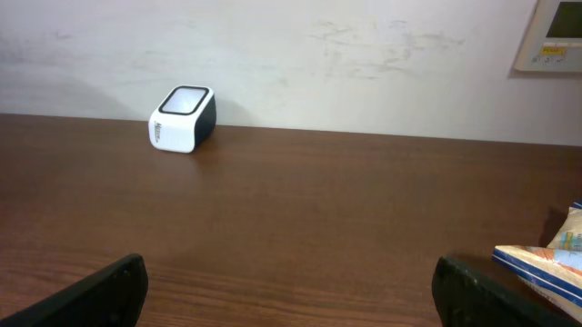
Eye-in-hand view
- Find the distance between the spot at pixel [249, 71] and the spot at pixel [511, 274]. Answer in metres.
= 0.516
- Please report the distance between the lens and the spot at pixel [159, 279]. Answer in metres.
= 0.295
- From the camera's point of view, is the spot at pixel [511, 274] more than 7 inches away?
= Yes.
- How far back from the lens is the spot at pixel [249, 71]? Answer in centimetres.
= 58.9
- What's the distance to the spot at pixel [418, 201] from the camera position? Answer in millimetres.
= 415
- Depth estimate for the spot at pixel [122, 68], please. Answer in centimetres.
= 61.6
